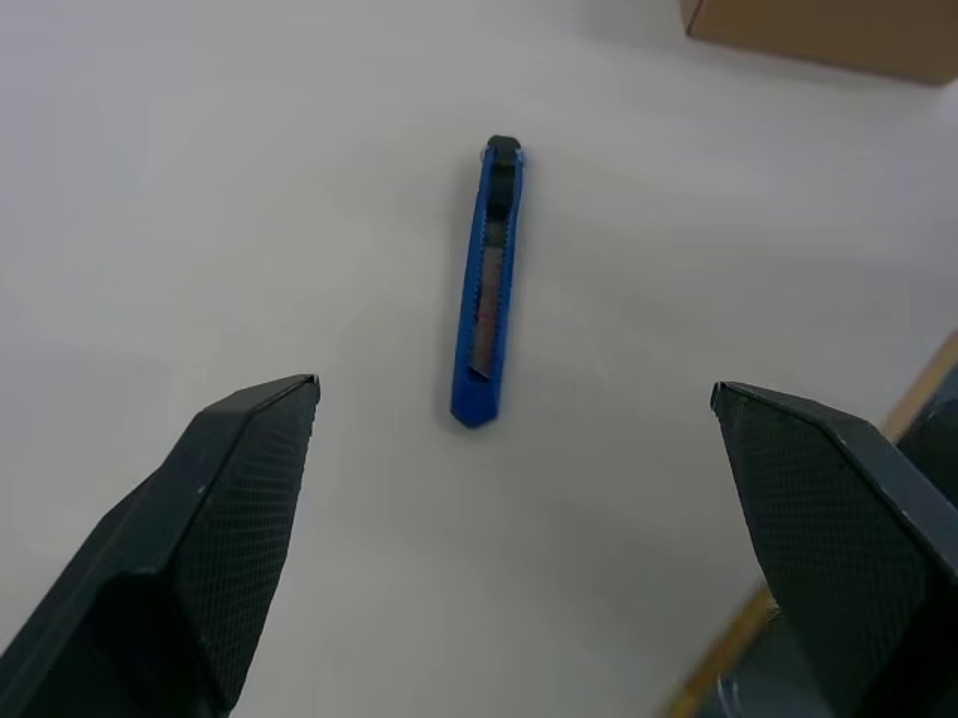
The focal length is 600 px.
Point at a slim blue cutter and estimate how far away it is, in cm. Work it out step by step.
Pixel: (484, 313)
Endpoints: (464, 279), (511, 284)
Apparent size = √((511 - 464)² + (284 - 279)²) = 47 px
Physical size ≈ 1.4 cm
Distance = focal length · physical size / apparent size = 600 · 1.4 / 47 = 17.9 cm
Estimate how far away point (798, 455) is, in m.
0.076
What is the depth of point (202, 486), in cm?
6.3
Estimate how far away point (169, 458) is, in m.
0.068
